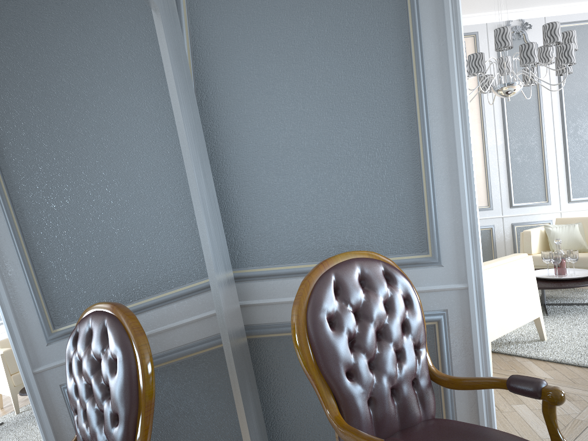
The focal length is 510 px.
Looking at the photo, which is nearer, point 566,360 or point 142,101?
point 142,101

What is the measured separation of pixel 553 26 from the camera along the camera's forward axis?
345cm

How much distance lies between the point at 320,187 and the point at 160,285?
834 mm

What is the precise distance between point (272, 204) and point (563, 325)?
264 centimetres

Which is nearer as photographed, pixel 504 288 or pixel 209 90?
pixel 209 90

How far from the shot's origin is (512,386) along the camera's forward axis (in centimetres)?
138

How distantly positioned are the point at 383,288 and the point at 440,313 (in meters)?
0.33

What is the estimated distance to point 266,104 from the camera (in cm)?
174

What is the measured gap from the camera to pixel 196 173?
1.46 metres

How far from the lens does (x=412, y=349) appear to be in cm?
151

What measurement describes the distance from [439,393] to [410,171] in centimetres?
76

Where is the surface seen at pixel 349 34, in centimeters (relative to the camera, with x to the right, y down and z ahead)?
(19, -60, 172)

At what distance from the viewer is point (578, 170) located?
5225 mm

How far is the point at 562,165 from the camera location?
5232mm

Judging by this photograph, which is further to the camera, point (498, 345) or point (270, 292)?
point (498, 345)

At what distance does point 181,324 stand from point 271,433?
86 centimetres

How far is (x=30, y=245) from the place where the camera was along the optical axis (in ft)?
1.97

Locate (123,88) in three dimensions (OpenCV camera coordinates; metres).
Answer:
(-0.35, -0.25, 1.04)

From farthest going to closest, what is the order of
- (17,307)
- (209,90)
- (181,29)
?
(209,90) > (181,29) > (17,307)

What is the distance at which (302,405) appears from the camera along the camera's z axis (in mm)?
1752

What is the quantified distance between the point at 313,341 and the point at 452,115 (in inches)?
35.2

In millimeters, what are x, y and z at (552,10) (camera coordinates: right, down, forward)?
(2635, -2048, 5187)

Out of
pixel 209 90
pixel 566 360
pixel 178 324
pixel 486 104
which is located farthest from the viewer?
pixel 486 104
